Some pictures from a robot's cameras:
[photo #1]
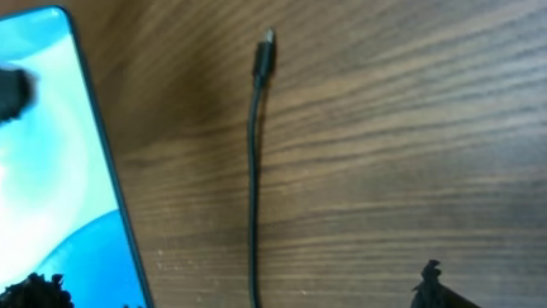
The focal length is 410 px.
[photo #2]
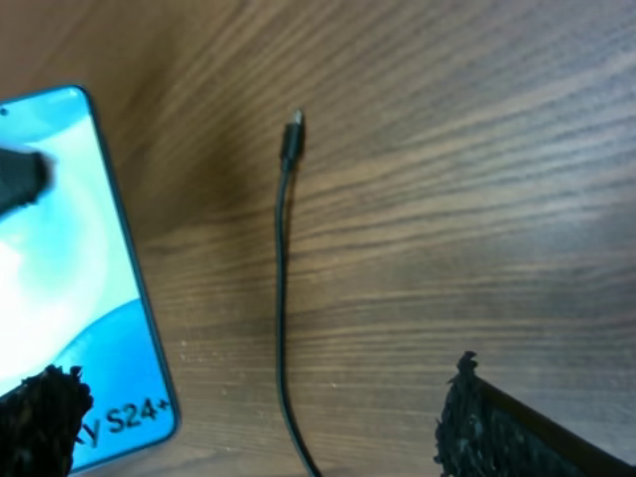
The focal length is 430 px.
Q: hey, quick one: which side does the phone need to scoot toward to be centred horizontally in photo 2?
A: right
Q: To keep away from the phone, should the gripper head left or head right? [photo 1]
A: right
